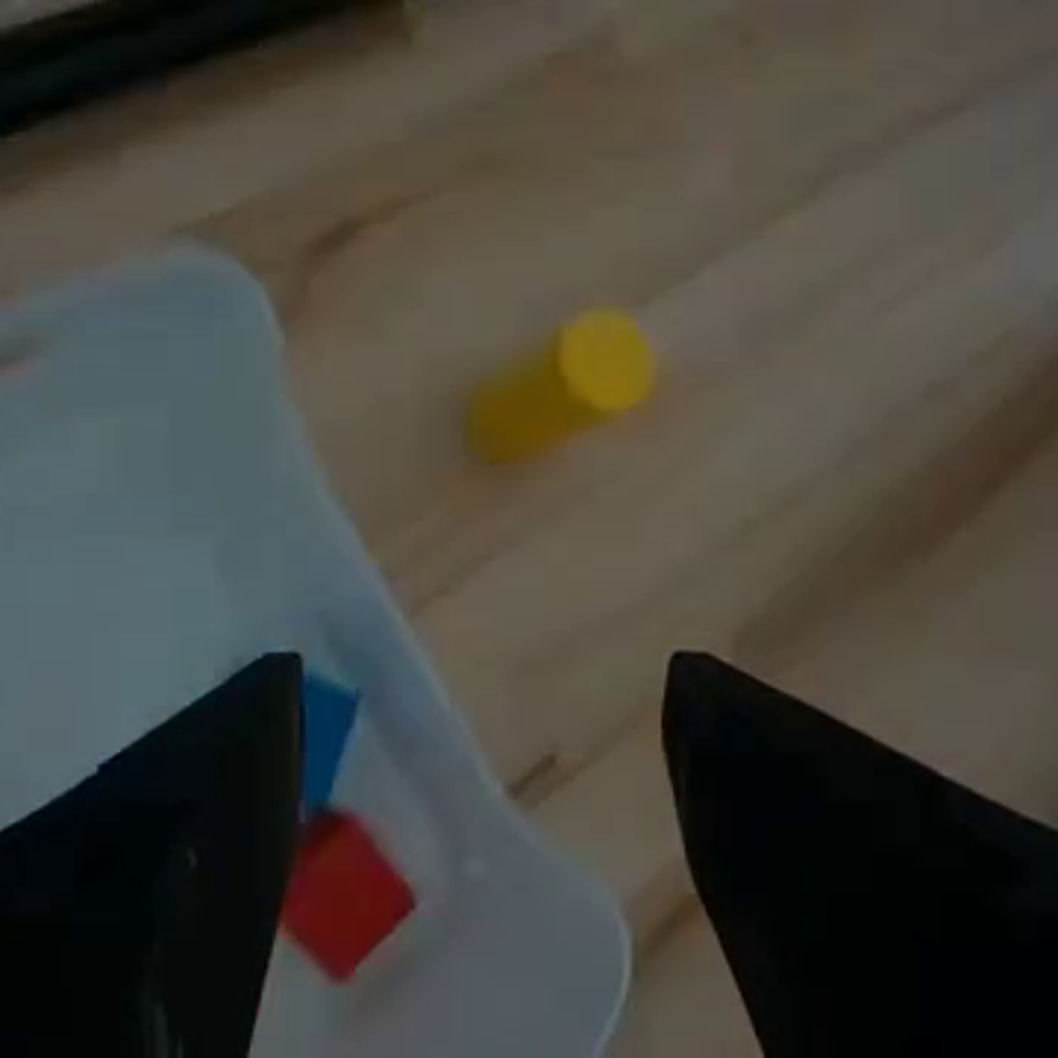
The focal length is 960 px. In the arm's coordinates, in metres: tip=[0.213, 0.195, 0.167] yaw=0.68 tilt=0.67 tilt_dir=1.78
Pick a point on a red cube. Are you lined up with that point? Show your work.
Red cube: at (348, 891)
Where the gripper would land if it went straight down: (239, 745)
Offset right in the image ~ 0.022 m
Offset up in the image ~ -0.036 m
Image right, in the arm's axes = (cos(yaw), sin(yaw)) = (cos(0.68), sin(0.68)) = (0.778, 0.629)
Image up, in the arm's axes = (-sin(yaw), cos(yaw)) = (-0.629, 0.778)
Move = offset right * image right + offset up * image up = 0.022 * (0.778, 0.629) + (-0.036) * (-0.629, 0.778) = (0.040, -0.014) m
New position = tip + move = (0.213, 0.195) + (0.040, -0.014) = (0.253, 0.181) m
Distance to move = sqrt(0.040**2 + (-0.014)**2) = 0.042 m
Lined up (within 0.02 m)? 0.042 >= 0.02, so no
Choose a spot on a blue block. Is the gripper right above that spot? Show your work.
Blue block: at (327, 700)
Where the gripper would land if it went straight down: (239, 745)
Offset right in the image ~ 0.015 m
Offset up in the image ~ 0.011 m
Image right, in the arm's axes = (cos(yaw), sin(yaw)) = (cos(0.68), sin(0.68)) = (0.778, 0.629)
Image up, in the arm's axes = (-sin(yaw), cos(yaw)) = (-0.629, 0.778)
Move = offset right * image right + offset up * image up = 0.015 * (0.778, 0.629) + 0.011 * (-0.629, 0.778) = (0.005, 0.018) m
New position = tip + move = (0.213, 0.195) + (0.005, 0.018) = (0.218, 0.213) m
Distance to move = sqrt(0.005**2 + 0.018**2) = 0.019 m
Lined up (within 0.02 m)? 0.019 < 0.02, so yes
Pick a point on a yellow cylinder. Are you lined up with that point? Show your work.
Yellow cylinder: at (583, 383)
Where the gripper would land if it went straight down: (239, 745)
Offset right in the image ~ 0.078 m
Offset up in the image ~ 0.095 m
Image right, in the arm's axes = (cos(yaw), sin(yaw)) = (cos(0.68), sin(0.68)) = (0.778, 0.629)
Image up, in the arm's axes = (-sin(yaw), cos(yaw)) = (-0.629, 0.778)
Move = offset right * image right + offset up * image up = 0.078 * (0.778, 0.629) + 0.095 * (-0.629, 0.778) = (0.001, 0.123) m
New position = tip + move = (0.213, 0.195) + (0.001, 0.123) = (0.214, 0.318) m
Distance to move = sqrt(0.001**2 + 0.123**2) = 0.123 m
Lined up (within 0.02 m)? 0.123 >= 0.02, so no
